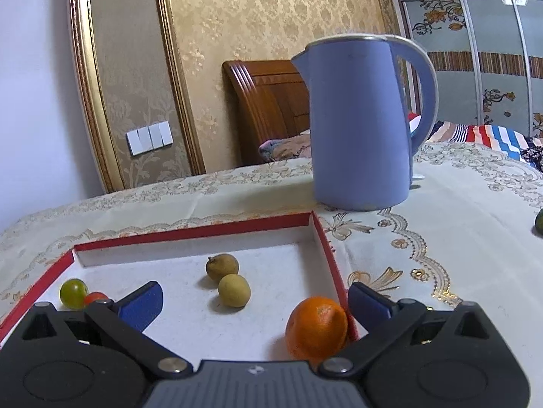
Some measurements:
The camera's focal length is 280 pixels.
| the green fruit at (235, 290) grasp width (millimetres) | 27 |
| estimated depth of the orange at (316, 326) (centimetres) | 15.2 |
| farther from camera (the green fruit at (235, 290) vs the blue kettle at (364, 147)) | blue kettle |
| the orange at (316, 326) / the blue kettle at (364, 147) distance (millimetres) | 258 |
